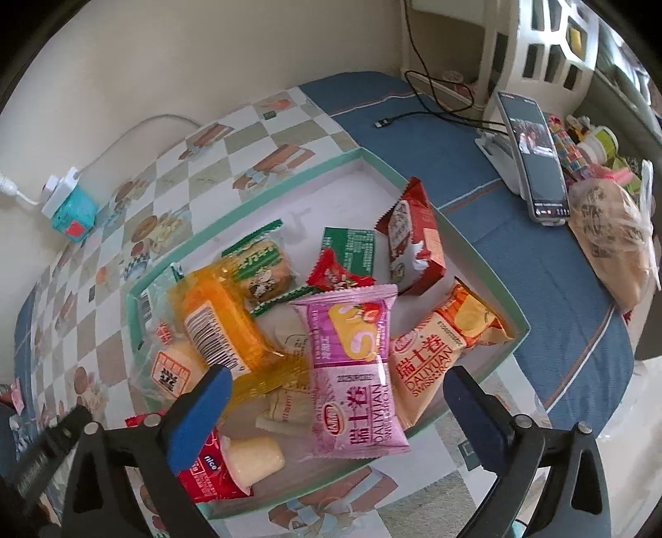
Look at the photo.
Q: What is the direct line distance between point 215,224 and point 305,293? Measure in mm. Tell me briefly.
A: Straight-line distance, point 215,224 to point 305,293: 115 mm.
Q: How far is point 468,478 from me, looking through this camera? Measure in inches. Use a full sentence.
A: The distance from the camera to point 468,478 is 5.2 in.
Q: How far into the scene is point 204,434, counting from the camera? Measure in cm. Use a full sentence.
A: Point 204,434 is at a depth of 7.4 cm.
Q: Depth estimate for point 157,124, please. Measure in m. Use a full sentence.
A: In camera coordinates, point 157,124 has a depth of 0.306 m.
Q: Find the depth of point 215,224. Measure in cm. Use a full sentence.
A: The estimated depth of point 215,224 from the camera is 21.9 cm.
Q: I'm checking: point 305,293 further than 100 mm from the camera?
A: Yep.
